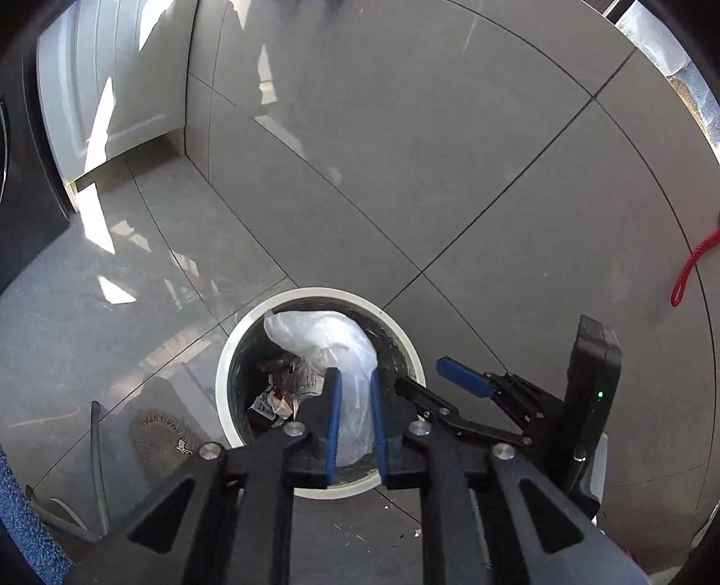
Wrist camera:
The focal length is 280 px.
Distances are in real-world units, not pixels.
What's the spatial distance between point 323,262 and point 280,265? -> 17.8 cm
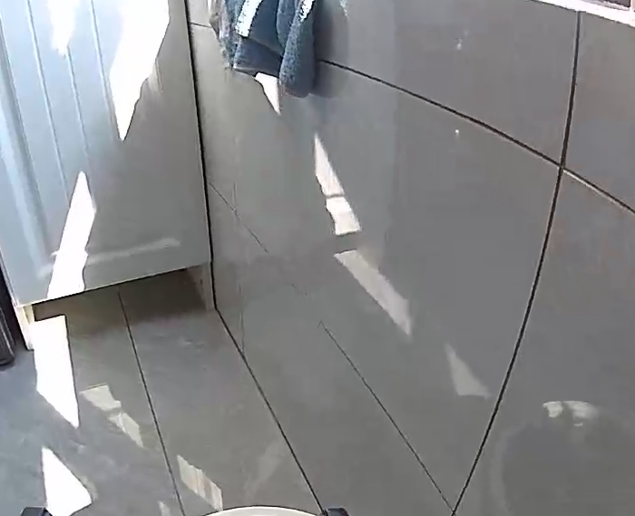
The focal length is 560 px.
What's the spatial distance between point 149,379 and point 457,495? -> 70.7 cm
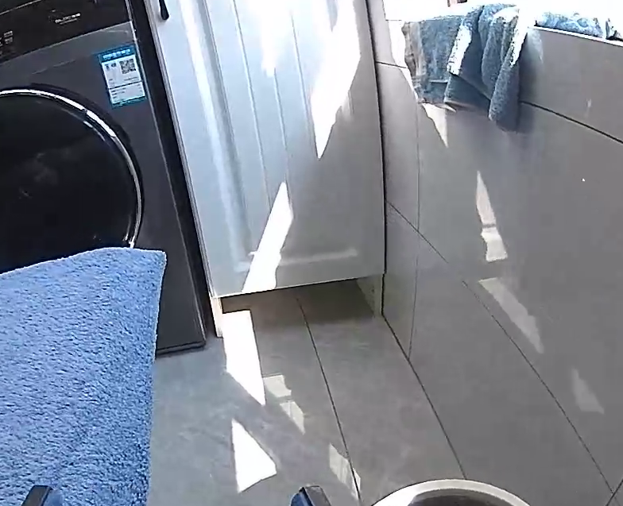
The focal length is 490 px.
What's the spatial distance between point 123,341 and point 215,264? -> 70.2 cm
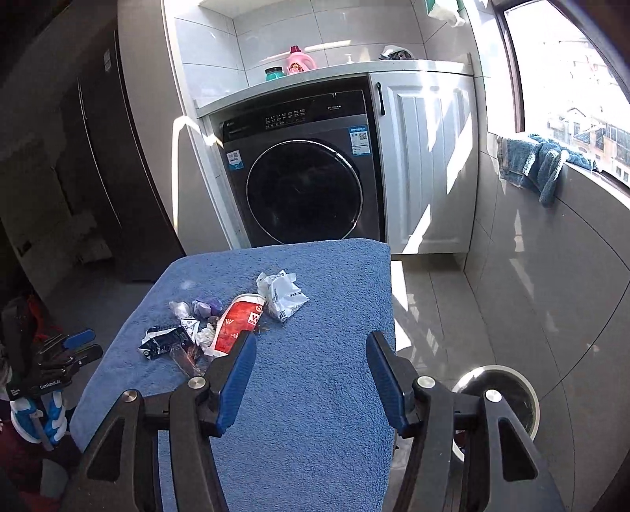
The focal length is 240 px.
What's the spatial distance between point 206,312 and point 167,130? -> 87.4 cm
